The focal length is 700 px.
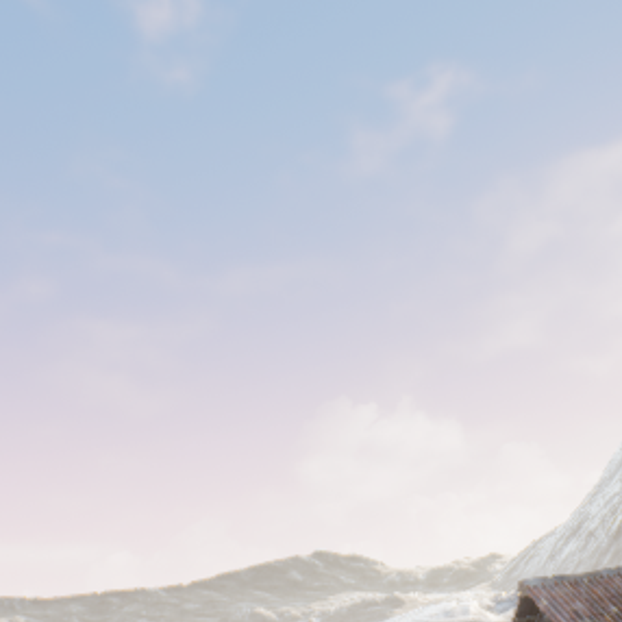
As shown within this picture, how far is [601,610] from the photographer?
13.5m

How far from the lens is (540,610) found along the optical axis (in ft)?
47.0

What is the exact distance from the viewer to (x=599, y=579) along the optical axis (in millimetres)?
14441

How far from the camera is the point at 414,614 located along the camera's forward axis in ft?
112
